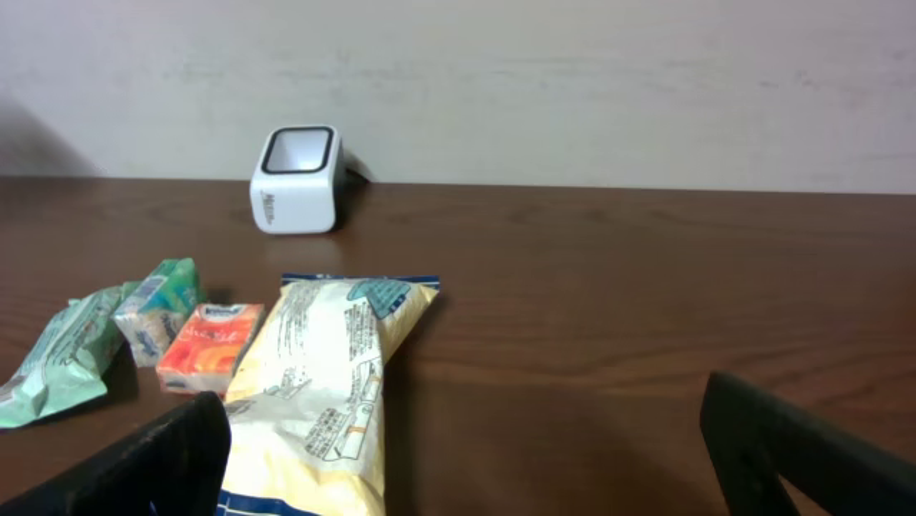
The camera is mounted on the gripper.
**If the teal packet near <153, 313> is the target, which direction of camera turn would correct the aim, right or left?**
left

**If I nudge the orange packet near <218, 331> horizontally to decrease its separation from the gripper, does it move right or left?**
right

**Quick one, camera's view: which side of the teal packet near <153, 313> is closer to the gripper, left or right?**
right

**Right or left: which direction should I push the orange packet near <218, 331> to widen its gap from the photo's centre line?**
left

